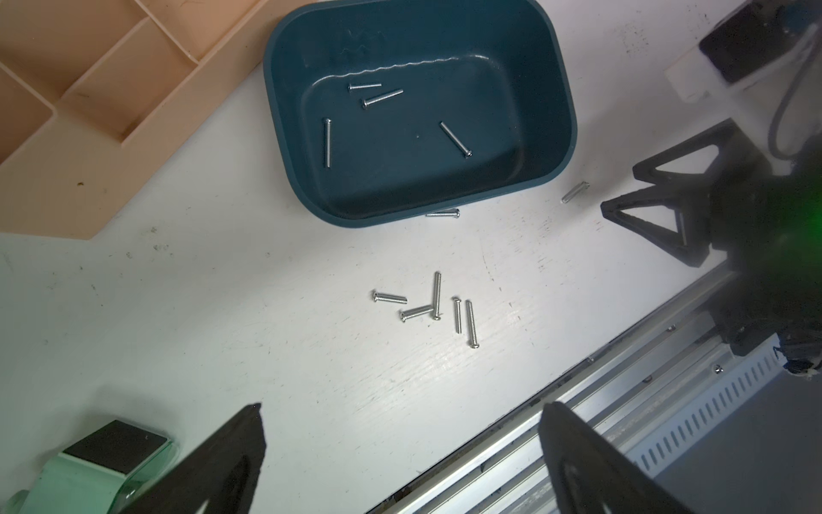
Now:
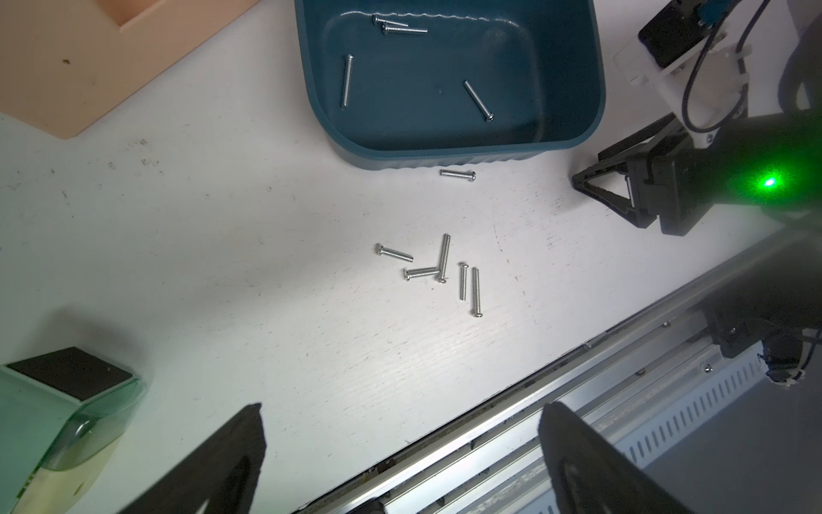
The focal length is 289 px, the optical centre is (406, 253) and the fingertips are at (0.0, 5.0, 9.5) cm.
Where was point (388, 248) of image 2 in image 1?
[383, 293]
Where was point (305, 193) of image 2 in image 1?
[300, 253]
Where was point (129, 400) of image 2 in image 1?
[166, 462]
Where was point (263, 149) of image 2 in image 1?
[258, 219]
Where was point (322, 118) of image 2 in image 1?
[300, 195]
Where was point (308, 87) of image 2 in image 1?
[286, 166]
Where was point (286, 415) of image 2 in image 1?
[304, 458]
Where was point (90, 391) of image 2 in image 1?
[133, 462]
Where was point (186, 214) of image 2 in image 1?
[197, 289]
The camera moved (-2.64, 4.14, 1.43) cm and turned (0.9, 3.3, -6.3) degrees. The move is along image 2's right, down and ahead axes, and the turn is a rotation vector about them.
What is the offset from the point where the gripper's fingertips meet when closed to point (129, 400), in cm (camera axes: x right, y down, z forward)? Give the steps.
Same point in image 1: (166, 462)
Lens distortion: small, but non-square pixels can throw off triangulation
Estimated depth ≈ 20.2 cm
Right of the camera ≈ -19.5 cm
Down from the camera ≈ 9.7 cm
Offset = (right, down, depth) - fingertips = (-19.5, 9.7, 20.2) - (0.0, 5.0, 9.5) = (-19.5, 4.7, 10.7) cm
Between the fingers? no
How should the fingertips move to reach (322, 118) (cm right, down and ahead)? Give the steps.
Same point in image 1: (300, 195)
Lens distortion: small
With the camera's turn undone = (300, 195) rotated by (-0.9, -3.3, 6.3) degrees = (288, 186)
Parallax in y = 186 - 118 = 68 px
Pixels from centre = 186 - 253 = -67 px
Depth = (focal length * move down - pixels from centre * move ahead) / parallax = (289 * 4.14 - (-67) * 1.43) / 68 = (1196.46 - (-95.81)) / 68 = 1292.27 / 68 = 19.0 cm
Right of the camera ≈ -5.6 cm
Down from the camera ≈ -8.4 cm
Offset = (right, down, depth) - fingertips = (-5.6, -8.4, 19.0) - (0.0, 5.0, 9.5) = (-5.6, -13.4, 9.5) cm
Between the fingers? no
